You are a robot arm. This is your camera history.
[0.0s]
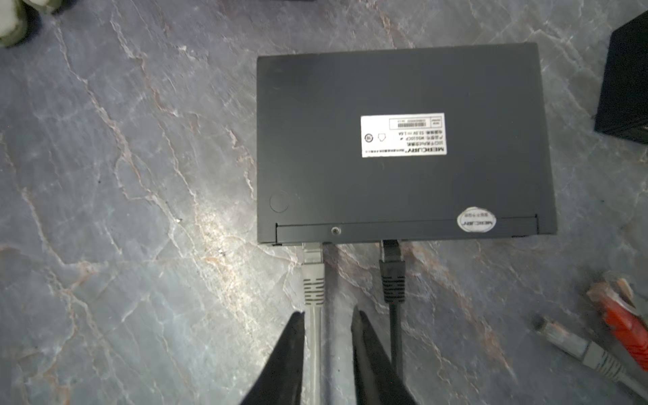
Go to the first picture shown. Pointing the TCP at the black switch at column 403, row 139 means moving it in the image up.
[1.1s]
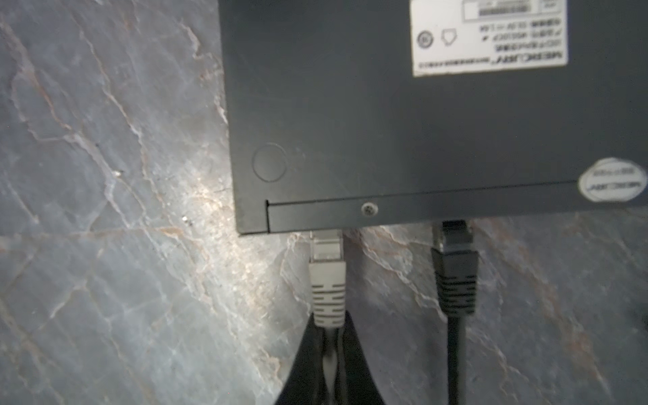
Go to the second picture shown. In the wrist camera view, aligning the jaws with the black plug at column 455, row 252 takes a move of 5 cm to the right and 3 cm up.
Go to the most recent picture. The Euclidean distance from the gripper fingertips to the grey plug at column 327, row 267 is 3 cm.
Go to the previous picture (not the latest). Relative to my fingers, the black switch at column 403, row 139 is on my right.
